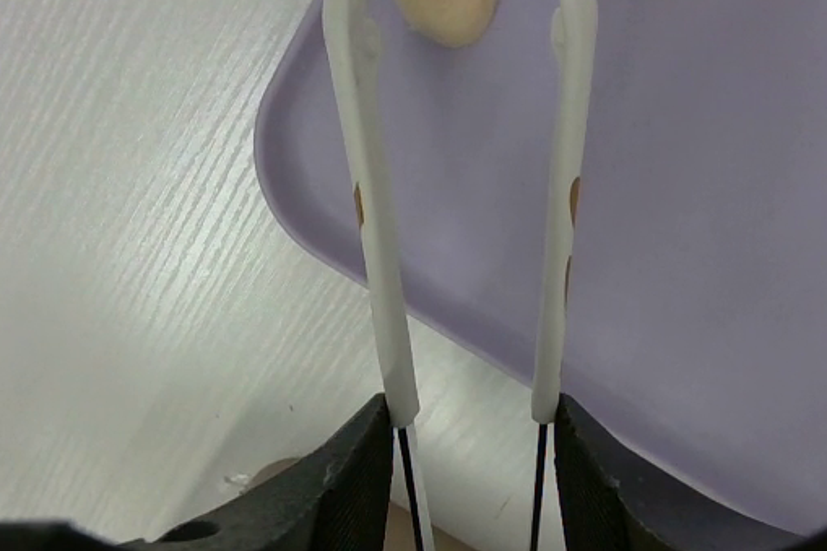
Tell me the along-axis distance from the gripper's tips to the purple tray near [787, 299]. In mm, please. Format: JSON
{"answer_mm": 59}
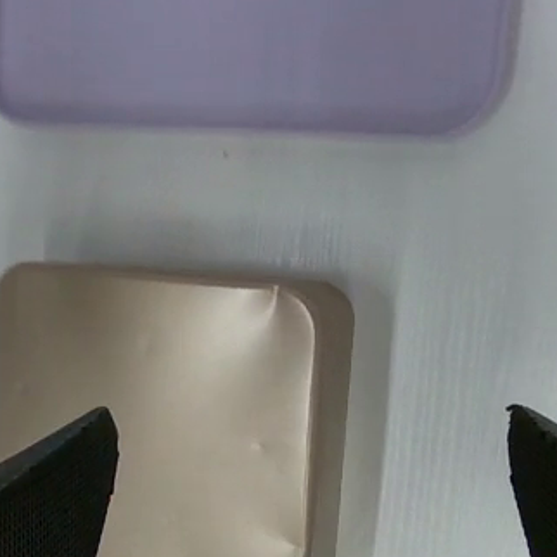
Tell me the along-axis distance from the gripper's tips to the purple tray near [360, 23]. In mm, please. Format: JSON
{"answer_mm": 266}
